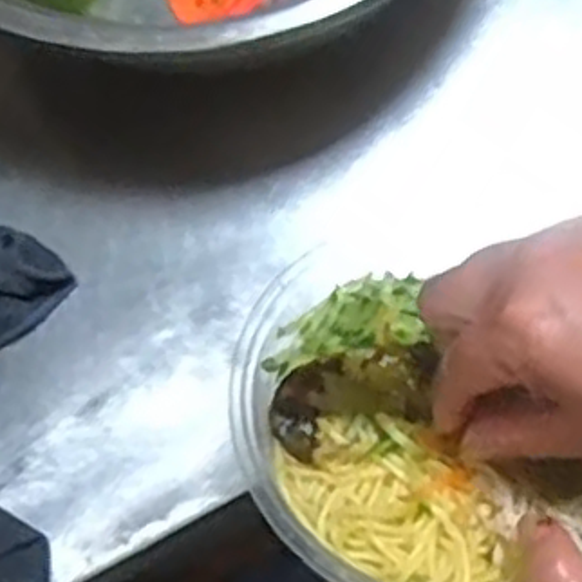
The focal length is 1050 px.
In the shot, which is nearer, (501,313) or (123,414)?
(501,313)

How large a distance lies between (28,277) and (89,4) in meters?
0.16

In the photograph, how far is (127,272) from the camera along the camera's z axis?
0.53m

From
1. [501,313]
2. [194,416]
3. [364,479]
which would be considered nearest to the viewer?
[501,313]

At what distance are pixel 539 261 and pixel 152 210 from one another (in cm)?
25.9

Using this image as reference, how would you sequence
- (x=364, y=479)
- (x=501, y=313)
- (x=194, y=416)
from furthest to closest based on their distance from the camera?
(x=194, y=416) > (x=364, y=479) > (x=501, y=313)

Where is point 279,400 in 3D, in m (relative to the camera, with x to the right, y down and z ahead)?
(-0.004, 0.043, 0.429)

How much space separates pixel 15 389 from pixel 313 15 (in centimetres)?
23.4

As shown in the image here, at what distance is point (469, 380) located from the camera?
14.02 inches

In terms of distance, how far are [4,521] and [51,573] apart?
3.3 cm

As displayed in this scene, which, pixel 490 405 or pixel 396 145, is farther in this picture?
pixel 396 145

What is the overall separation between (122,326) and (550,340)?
0.847ft

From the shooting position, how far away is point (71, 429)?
52.1 cm

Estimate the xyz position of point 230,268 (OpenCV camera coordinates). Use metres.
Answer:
(-0.030, -0.012, 0.531)

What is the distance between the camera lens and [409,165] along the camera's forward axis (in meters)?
0.54

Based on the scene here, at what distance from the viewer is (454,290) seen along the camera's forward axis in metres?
0.37

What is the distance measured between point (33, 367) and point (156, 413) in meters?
0.07

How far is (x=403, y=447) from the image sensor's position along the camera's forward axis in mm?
416

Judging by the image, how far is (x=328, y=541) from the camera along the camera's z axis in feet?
1.35

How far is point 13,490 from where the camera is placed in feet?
1.70

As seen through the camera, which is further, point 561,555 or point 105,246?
point 105,246

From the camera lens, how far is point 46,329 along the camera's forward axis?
20.86 inches

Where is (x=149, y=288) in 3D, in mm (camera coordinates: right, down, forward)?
(-69, -2, 531)
